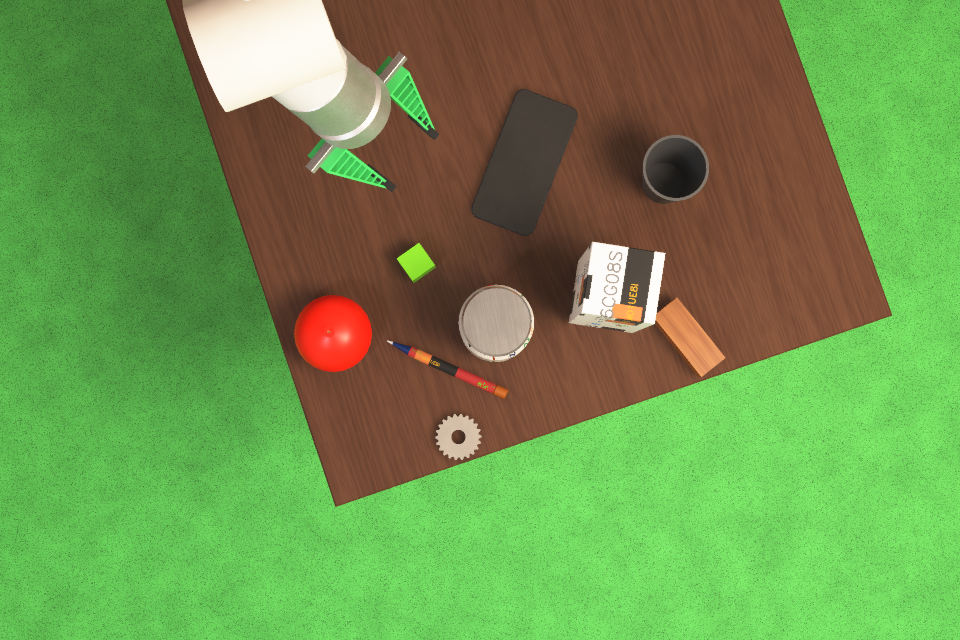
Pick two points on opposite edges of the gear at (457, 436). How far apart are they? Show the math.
Real span ≈ 4.8 cm
Opposite edges: (450, 457), (466, 416)
Span in the image = √((466 − 450)² + (457 − 416)²) = 44 px
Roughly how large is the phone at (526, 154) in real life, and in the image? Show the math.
Real span ≈ 15.4 cm
Opposite edges: (499, 226), (549, 98)
Span in the image = √((549 − 499)² + (226 − 98)²) = 137 px
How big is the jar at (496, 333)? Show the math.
Real span ≈ 7.7 cm
Opposite edges: (496, 285), (496, 361)
Span in the image = 361 − 285 = 76 px
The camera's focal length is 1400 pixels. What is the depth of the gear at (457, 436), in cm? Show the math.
Distance from the camera = focal length × real span ÷ span in the image = 1400 × 4.8 ÷ 44 = 152.7 cm
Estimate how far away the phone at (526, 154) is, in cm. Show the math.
Distance from the camera = focal length × real span ÷ span in the image = 1400 × 15.4 ÷ 137 = 157.4 cm
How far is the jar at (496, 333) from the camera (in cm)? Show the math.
Distance from the camera = focal length × real span ÷ span in the image = 1400 × 7.7 ÷ 76 = 141.8 cm
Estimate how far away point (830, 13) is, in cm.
221.2
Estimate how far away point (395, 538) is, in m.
2.17
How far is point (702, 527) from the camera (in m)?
2.17
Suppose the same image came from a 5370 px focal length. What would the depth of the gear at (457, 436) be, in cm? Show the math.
Distance from the camera = focal length × real span ÷ span in the image = 5370 × 4.8 ÷ 44 = 585.8 cm
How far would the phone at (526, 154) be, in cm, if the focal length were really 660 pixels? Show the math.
Distance from the camera = focal length × real span ÷ span in the image = 660 × 15.4 ÷ 137 = 74.2 cm
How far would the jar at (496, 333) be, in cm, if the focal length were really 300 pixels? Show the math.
Distance from the camera = focal length × real span ÷ span in the image = 300 × 7.7 ÷ 76 = 30.4 cm
